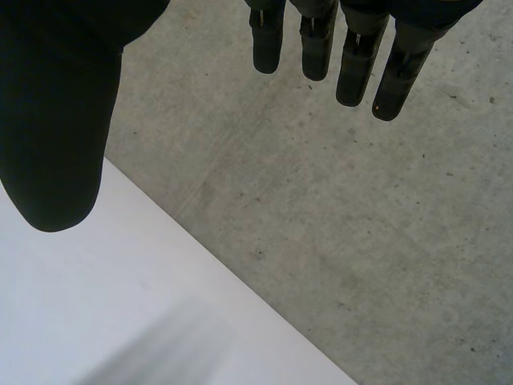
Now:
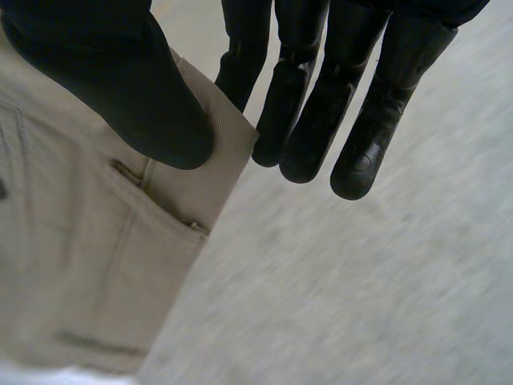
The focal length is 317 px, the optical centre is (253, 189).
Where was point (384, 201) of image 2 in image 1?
[466, 85]
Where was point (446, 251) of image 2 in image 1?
out of view
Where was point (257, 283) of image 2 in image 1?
[338, 181]
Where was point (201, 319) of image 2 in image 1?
[289, 218]
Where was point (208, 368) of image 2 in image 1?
[300, 258]
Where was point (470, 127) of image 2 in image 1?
out of view
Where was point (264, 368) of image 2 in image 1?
[350, 255]
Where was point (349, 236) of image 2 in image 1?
[429, 126]
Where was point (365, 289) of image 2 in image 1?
[447, 176]
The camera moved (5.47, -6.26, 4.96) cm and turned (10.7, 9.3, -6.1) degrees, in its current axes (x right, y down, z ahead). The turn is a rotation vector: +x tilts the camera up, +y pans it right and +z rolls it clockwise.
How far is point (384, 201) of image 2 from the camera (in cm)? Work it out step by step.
Same point in image 1: (466, 85)
Lens distortion: small
With the camera's turn undone = (466, 85) rotated by (-10.7, -9.3, 6.1) degrees = (398, 171)
Parallax in y = 171 - 201 = -30 px
Pixels from centre = 171 - 189 = -18 px
Depth = (focal length × move down - pixels from centre × move ahead) / parallax = (317 × (-6.26) - (-18) × 4.96) / (-30) = (-1984.42 - (-89.28)) / (-30) = -1895.14 / (-30) = 63.2 cm
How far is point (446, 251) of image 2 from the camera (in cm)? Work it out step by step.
Same point in image 1: out of view, so can't triangulate
Depth ≈ 59.5 cm
